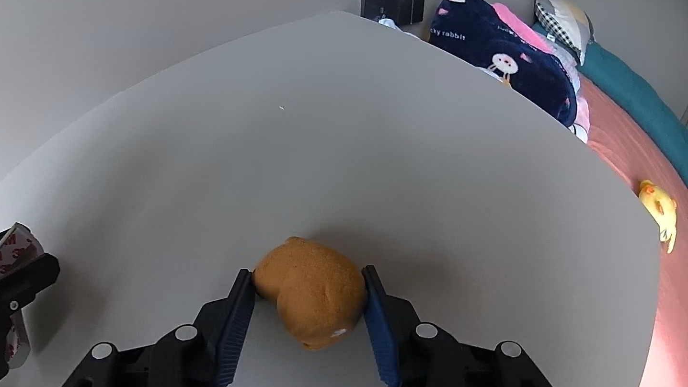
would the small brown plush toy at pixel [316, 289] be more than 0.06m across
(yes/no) No.
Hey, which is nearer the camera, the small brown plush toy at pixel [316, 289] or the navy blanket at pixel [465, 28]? The small brown plush toy is nearer the lens.
